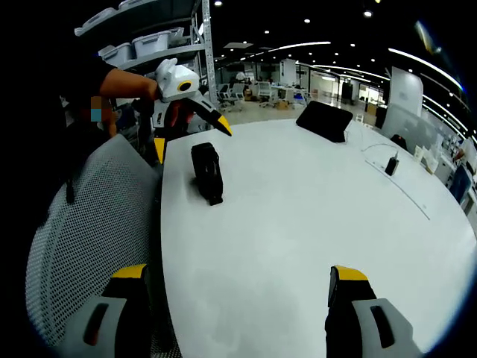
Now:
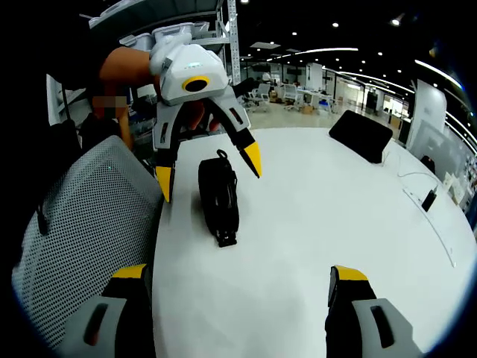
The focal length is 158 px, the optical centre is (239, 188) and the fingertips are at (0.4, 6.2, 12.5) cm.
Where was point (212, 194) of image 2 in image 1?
[203, 164]
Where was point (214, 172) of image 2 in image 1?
[202, 151]
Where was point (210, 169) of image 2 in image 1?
[199, 151]
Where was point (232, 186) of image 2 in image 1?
[216, 159]
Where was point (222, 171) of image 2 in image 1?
[206, 150]
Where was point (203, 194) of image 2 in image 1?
[195, 169]
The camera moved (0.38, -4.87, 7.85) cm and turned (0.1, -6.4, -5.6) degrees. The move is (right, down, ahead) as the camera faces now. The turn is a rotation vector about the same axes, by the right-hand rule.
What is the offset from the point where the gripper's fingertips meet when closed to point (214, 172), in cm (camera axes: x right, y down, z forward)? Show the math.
Same point in image 1: (202, 151)
Lens distortion: small
Without the rotation = (202, 151) rotated by (-0.1, 6.4, 5.6) degrees = (224, 149)
Disparity in y = 149 - 172 = -23 px
Pixels from centre = 149 - 188 = -39 px
Depth = (focal length · move down - pixels from centre · move ahead) / disparity = (158 · (-4.87) - (-39) · 7.85) / (-23) = (-769.46 - (-306.15)) / (-23) = -463.31 / (-23) = 20.1 cm
Right of the camera = (x - centre x) · depth / focal length = (214 - 239) · 20.1 / 158 = -3.2 cm
Down from the camera = (y - centre y) · depth / focal length = (172 - 188) · 20.1 / 158 = -2.0 cm
From the fingertips = (right, down, depth) - fingertips = (-3.2, -2.0, 20.1) - (0.4, 6.2, 12.5) = (-3.6, -8.2, 7.6) cm
Between the fingers? no
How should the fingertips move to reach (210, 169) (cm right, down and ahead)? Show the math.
Same point in image 1: (199, 151)
Lens distortion: too large to triangulate
Depth by eye ≈ 20.4 cm
Right of the camera ≈ -3.9 cm
Down from the camera ≈ -2.5 cm
From the fingertips = (right, down, depth) - fingertips = (-3.9, -2.5, 20.4) - (0.4, 6.2, 12.5) = (-4.3, -8.7, 7.9) cm
Between the fingers? no
